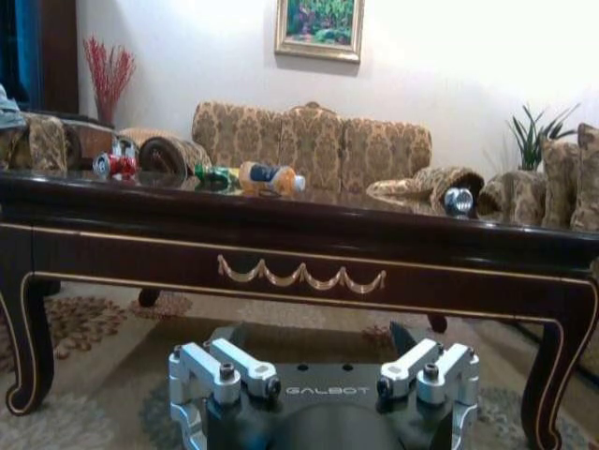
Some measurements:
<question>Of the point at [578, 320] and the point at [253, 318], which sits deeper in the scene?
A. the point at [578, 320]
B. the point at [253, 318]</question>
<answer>B.</answer>
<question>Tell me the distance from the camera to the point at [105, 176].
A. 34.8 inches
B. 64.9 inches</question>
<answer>A.</answer>
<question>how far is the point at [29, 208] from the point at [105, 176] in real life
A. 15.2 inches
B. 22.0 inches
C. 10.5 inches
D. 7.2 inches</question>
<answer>D.</answer>
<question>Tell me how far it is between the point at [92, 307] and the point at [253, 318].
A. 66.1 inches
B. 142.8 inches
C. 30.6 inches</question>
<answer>C.</answer>
